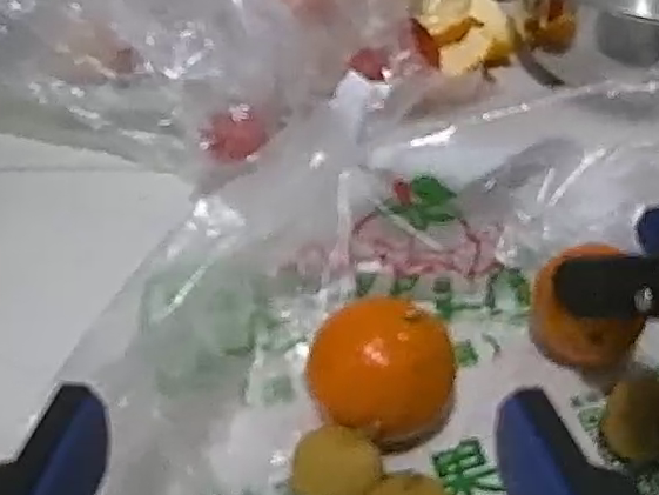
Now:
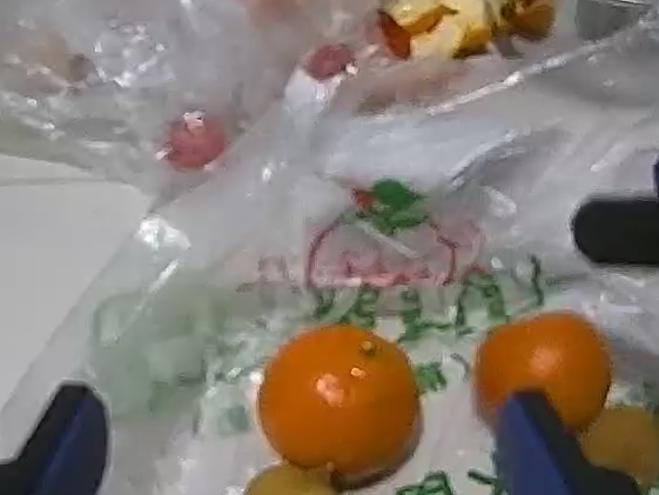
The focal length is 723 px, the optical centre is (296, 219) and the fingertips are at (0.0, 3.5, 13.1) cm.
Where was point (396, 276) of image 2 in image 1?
[426, 266]
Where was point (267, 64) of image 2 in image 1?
[308, 62]
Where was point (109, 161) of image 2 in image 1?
[152, 151]
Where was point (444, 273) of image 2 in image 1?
[469, 266]
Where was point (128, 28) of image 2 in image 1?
[178, 24]
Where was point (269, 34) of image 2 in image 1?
[311, 35]
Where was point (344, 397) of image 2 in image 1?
[390, 359]
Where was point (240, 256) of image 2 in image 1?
[284, 240]
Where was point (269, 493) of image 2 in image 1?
[317, 451]
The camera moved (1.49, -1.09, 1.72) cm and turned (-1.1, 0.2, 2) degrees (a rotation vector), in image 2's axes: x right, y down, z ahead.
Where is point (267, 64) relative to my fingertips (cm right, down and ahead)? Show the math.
In image 1: (308, 62)
Lens distortion: small
With the camera's turn undone = (308, 62) rotated by (1.1, -0.2, -2) degrees = (300, 47)
Shift in x = 300 − 267 = 33 px
Pixels from centre = 300 − 296 = 4 px
Depth = (focal length × move right − pixels from centre × move ahead) / shift = (723 × 1.49 − 4 × 1.72) / 33 = (1077.27 − 6.88) / 33 = 1070.39 / 33 = 32.4 cm
Right of the camera ≈ -1.3 cm
Down from the camera ≈ -7.1 cm
From the fingertips = (right, down, depth) − fingertips = (-1.3, -7.1, 32.4) − (0.0, 3.5, 13.1) = (-1.3, -10.6, 19.3) cm
If I closed now, would that point be between the fingertips? no
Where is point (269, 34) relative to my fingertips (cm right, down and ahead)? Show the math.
In image 1: (311, 35)
Lens distortion: small
With the camera's turn undone = (311, 35) rotated by (1.1, -0.2, -2) degrees = (302, 20)
Shift in x = 302 − 269 = 33 px
Pixels from centre = 302 − 296 = 6 px
Depth = (focal length × move right − pixels from centre × move ahead) / shift = (723 × 1.49 − 6 × 1.72) / 33 = (1077.27 − 10.32) / 33 = 1066.95 / 33 = 32.3 cm
Right of the camera ≈ -1.2 cm
Down from the camera ≈ -8.5 cm
From the fingertips = (right, down, depth) − fingertips = (-1.2, -8.5, 32.3) − (0.0, 3.5, 13.1) = (-1.2, -12.0, 19.2) cm
If I closed now, would that point be between the fingertips? no
